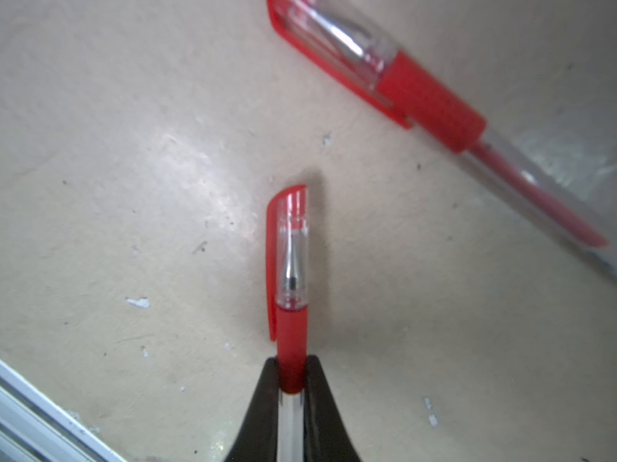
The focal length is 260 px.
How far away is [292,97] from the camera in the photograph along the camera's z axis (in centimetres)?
7.7

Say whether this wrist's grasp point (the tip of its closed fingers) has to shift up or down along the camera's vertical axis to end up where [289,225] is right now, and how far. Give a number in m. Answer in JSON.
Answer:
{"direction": "up", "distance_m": 0.051}

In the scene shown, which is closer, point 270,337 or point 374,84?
point 374,84

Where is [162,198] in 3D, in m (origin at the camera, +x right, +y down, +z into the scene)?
(-0.051, -0.011, 0.088)

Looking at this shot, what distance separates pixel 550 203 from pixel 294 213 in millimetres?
76

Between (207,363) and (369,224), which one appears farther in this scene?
(207,363)

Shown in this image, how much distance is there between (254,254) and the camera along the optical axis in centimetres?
9.3

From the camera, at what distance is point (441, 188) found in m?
0.083

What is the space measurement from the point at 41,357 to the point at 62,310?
0.031 metres

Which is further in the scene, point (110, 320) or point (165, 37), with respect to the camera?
point (110, 320)

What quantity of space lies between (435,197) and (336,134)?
0.036 meters

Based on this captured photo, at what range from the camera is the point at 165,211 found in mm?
90

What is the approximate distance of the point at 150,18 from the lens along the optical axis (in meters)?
0.072

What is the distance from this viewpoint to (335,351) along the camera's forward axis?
104 millimetres

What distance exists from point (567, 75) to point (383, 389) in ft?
0.367

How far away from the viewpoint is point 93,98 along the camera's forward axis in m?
0.079

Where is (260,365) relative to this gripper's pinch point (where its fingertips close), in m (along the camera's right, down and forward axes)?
(-0.013, 0.003, 0.014)

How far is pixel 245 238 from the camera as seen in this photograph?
0.300 feet

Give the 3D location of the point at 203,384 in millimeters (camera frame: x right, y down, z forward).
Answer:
(-47, 64, 113)

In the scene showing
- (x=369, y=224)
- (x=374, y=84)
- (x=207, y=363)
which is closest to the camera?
(x=374, y=84)

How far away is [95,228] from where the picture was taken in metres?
0.093

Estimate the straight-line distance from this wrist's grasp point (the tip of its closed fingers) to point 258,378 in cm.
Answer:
2.3

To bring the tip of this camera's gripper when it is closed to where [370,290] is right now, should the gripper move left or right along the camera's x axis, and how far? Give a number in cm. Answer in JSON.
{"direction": "right", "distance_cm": 2.9}

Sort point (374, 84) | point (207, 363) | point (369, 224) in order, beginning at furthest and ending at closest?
1. point (207, 363)
2. point (369, 224)
3. point (374, 84)

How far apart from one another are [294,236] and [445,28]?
0.068 m

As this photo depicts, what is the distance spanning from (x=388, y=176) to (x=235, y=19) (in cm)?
6.1

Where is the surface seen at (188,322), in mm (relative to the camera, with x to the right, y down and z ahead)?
(-49, 35, 104)
